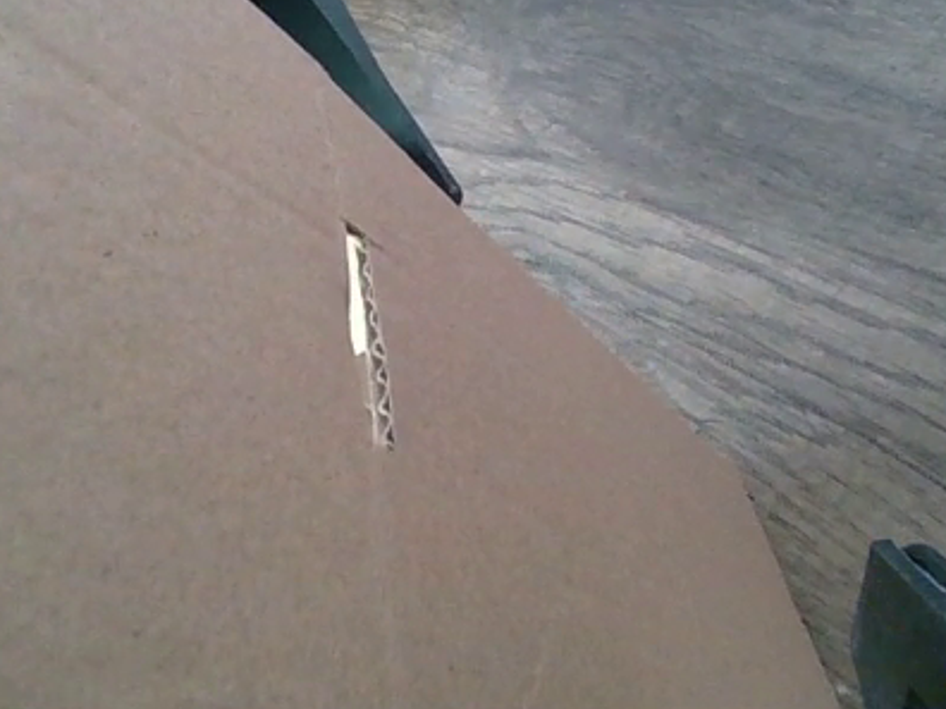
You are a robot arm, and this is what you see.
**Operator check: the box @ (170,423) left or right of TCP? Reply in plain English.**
Pretty sure it's left.

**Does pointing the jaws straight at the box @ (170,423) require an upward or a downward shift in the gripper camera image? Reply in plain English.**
That's a move up.

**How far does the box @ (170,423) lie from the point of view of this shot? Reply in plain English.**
Maybe 0.071 metres.

